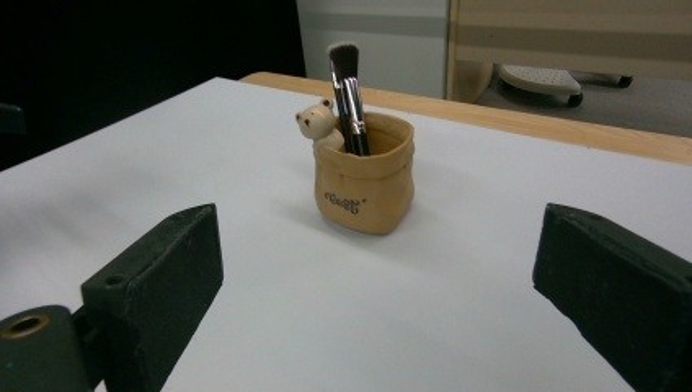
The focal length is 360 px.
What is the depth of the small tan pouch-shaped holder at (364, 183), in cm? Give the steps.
Actual size ~ 7.3 cm
Edge pixels: (315, 173), (410, 173)
Size in the image = 410 - 315 = 95 px
Depth = focal length * actual size / size in the image = 360 * 7.3 / 95 = 27.7 cm
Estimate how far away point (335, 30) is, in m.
1.597
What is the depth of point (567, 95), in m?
1.743
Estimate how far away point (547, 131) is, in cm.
42.2
